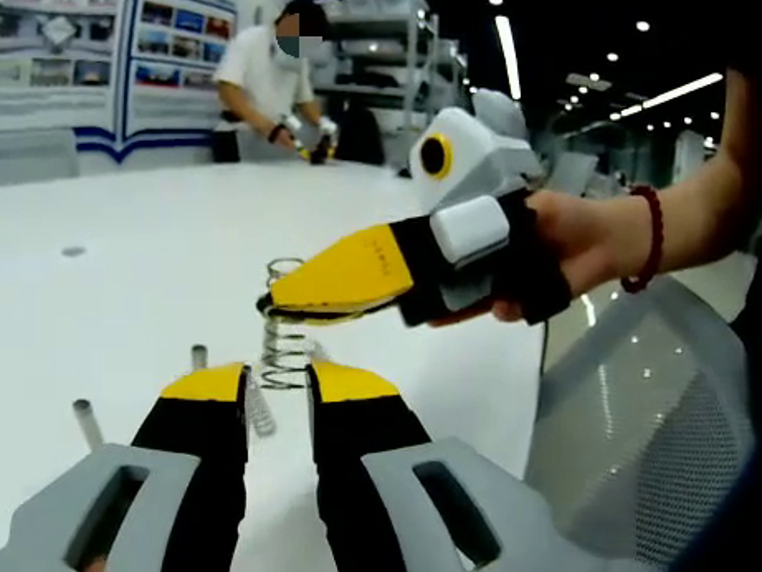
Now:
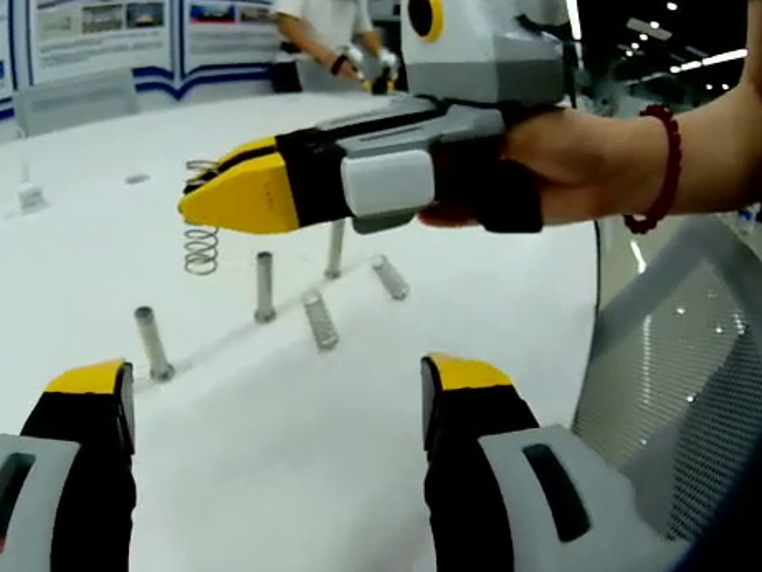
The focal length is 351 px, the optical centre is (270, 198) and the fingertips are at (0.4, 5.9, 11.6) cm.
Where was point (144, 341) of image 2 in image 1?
[84, 433]
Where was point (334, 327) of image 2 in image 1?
[271, 415]
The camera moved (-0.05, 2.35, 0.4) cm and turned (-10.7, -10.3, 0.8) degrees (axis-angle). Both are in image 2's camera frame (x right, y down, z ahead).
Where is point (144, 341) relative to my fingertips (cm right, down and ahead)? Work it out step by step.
Same point in image 1: (84, 433)
Lens distortion: too large to triangulate
Depth ≈ 18.5 cm
Right of the camera ≈ -7.4 cm
Down from the camera ≈ 8.4 cm
Offset = (right, down, depth) − fingertips = (-7.4, 8.4, 18.5) − (0.4, 5.9, 11.6) = (-7.8, 2.5, 6.9) cm
Is that point where the fingertips would close? no
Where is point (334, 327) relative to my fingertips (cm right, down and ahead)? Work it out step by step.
Same point in image 1: (271, 415)
Lens distortion: too large to triangulate
Depth ≈ 24.7 cm
Right of the camera ≈ 4.8 cm
Down from the camera ≈ 9.6 cm
Offset = (right, down, depth) − fingertips = (4.8, 9.6, 24.7) − (0.4, 5.9, 11.6) = (4.4, 3.7, 13.1) cm
Is that point where the fingertips would close? no
